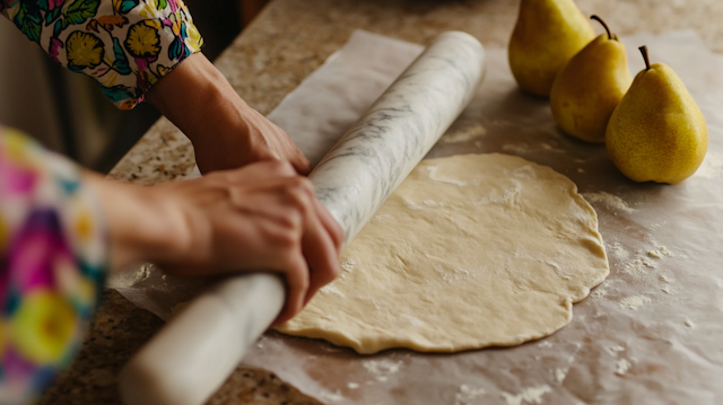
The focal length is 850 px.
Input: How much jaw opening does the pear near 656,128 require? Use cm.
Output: 7.7
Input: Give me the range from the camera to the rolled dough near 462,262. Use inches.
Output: 23.7
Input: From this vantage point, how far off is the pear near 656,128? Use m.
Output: 0.648
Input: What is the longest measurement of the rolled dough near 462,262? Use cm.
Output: 23.9
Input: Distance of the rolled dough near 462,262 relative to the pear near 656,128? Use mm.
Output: 189
